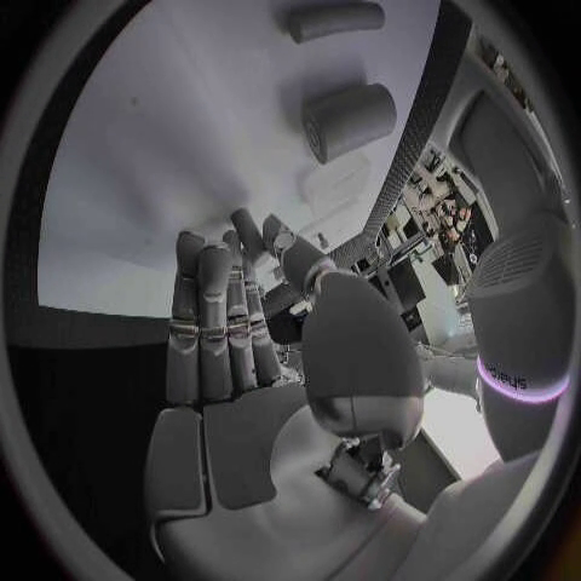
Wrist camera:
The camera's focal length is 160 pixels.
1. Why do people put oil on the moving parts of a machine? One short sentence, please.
Oil reduces friction, so the parts move smoothly and wear out more slowly.
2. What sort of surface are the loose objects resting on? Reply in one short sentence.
They are on a smooth, pale tabletop.
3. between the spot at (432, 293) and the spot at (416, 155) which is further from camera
The spot at (432, 293).
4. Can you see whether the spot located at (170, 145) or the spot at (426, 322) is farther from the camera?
The spot at (426, 322).
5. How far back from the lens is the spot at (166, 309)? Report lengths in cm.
19 cm.
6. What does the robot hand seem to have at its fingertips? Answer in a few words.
a small grey cylinder
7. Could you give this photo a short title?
Robot hand at a white table
